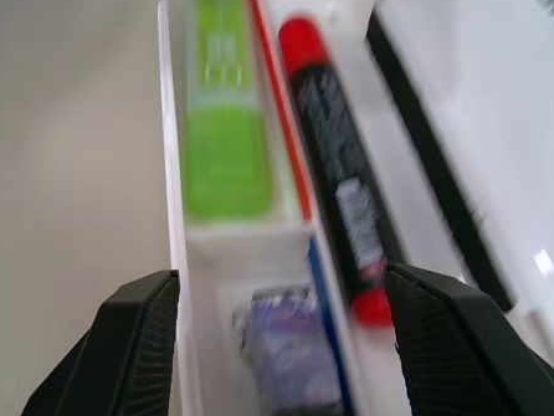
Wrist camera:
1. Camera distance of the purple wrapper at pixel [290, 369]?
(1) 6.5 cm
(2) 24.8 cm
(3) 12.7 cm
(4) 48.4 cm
(3) 12.7 cm
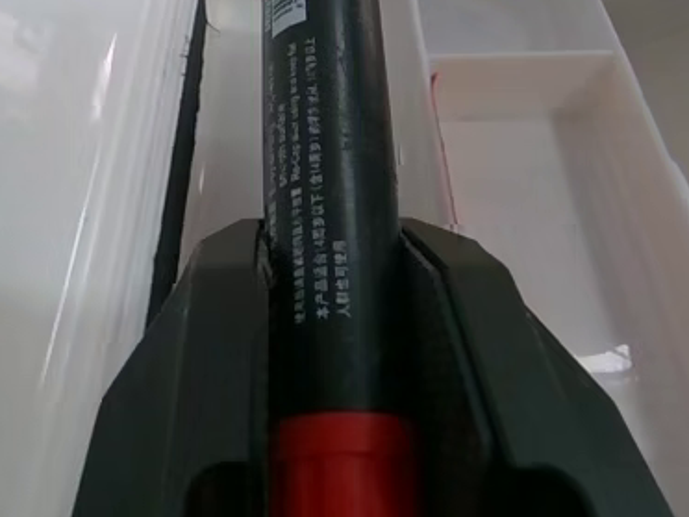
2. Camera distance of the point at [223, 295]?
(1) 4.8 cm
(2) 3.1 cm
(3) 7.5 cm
(3) 7.5 cm
